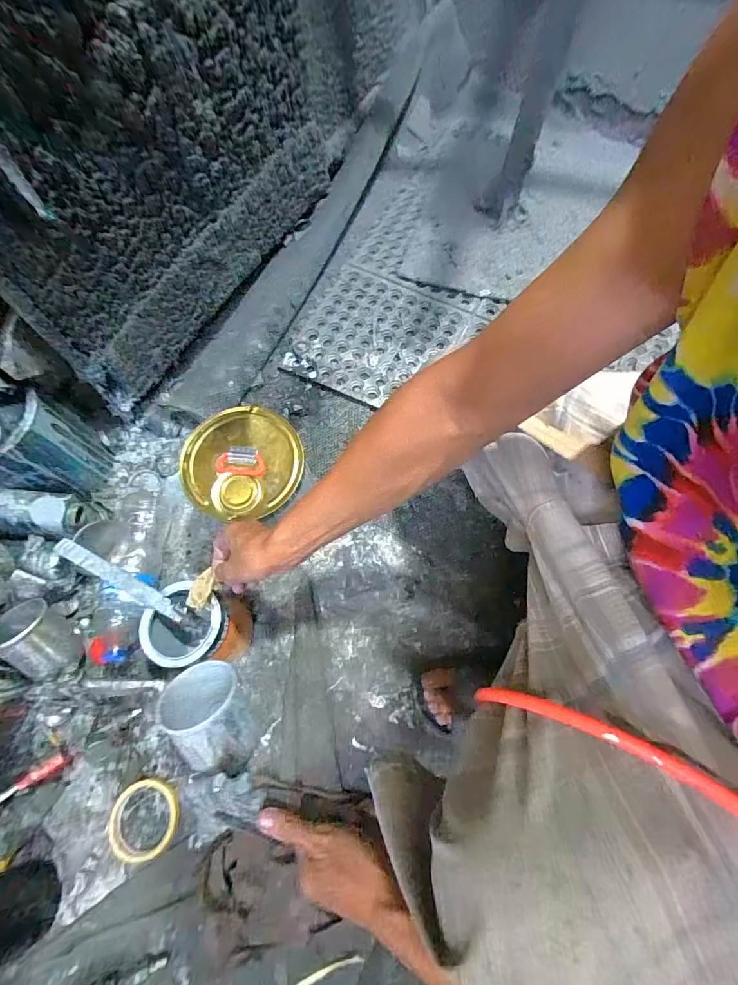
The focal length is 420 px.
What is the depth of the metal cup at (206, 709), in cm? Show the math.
Edges: (206, 661), (206, 773)
Real size: about 11.9 cm
Size in pixels = 773 - 661 = 112 px
Depth = focal length * real size / size in pixels = 420 * 11.9 / 112 = 44.6 cm
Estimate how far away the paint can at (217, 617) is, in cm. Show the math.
Edges: (139, 625), (253, 625)
Real size: about 16.8 cm
Size in pixels = 253 - 139 = 114 px
Depth = focal length * real size / size in pixels = 420 * 16.8 / 114 = 61.9 cm
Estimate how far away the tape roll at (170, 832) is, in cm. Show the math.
Edges: (143, 778), (143, 864)
Real size: about 11.7 cm
Size in pixels = 864 - 778 = 86 px
Depth = focal length * real size / size in pixels = 420 * 11.7 / 86 = 57.1 cm
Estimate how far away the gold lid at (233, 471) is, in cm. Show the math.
Edges: (178, 465), (304, 465)
Real size: about 17.0 cm
Size in pixels = 304 - 178 = 126 px
Depth = focal length * real size / size in pixels = 420 * 17.0 / 126 = 56.7 cm
